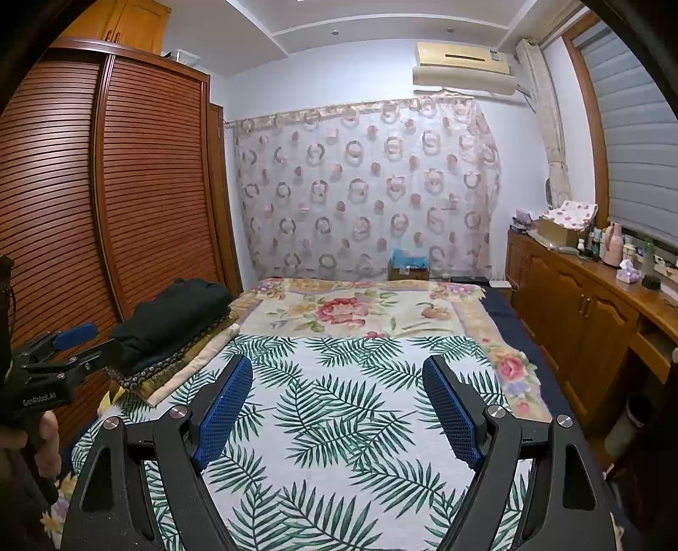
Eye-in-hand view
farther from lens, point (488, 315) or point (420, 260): Point (420, 260)
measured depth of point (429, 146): 1.76 m
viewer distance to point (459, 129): 1.64 m
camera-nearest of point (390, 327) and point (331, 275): Point (390, 327)
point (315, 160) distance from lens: 1.98 m
